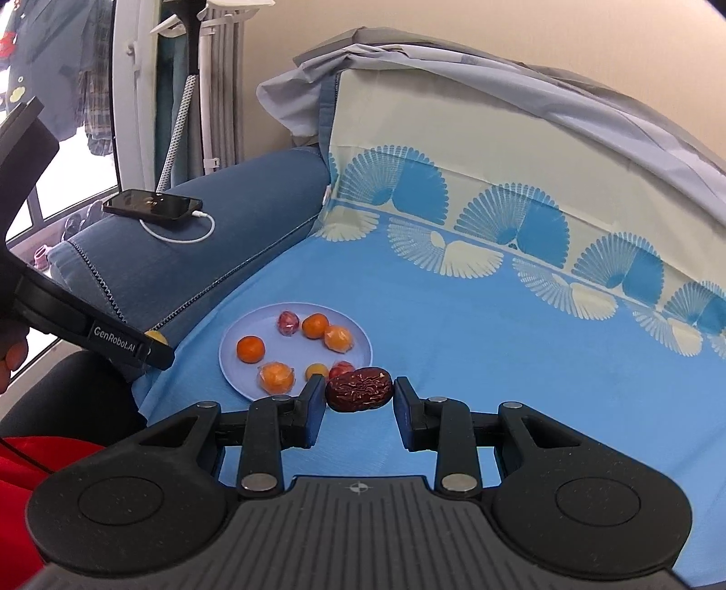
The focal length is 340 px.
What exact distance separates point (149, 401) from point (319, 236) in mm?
515

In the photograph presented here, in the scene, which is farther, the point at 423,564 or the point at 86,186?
the point at 86,186

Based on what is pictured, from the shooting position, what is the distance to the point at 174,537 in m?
0.04

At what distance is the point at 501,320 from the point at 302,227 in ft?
1.49

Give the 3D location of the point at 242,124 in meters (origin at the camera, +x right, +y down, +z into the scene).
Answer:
(-0.423, -0.646, 1.040)

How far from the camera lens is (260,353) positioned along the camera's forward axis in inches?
16.53

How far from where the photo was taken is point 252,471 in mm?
61

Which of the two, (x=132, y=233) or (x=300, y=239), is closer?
(x=132, y=233)

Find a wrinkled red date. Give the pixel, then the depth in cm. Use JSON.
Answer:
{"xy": [360, 389], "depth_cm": 13.5}

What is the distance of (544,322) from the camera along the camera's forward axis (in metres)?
0.56

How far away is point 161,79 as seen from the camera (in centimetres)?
73.5

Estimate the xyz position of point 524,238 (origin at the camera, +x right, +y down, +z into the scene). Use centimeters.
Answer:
(37.4, -15.1, 70.0)

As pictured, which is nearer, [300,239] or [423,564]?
[423,564]

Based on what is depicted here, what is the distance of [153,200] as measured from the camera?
1.400ft

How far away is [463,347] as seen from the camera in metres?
0.49

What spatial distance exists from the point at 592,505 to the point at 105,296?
0.44 meters

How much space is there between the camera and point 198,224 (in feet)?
1.45

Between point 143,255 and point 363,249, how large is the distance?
1.487 ft
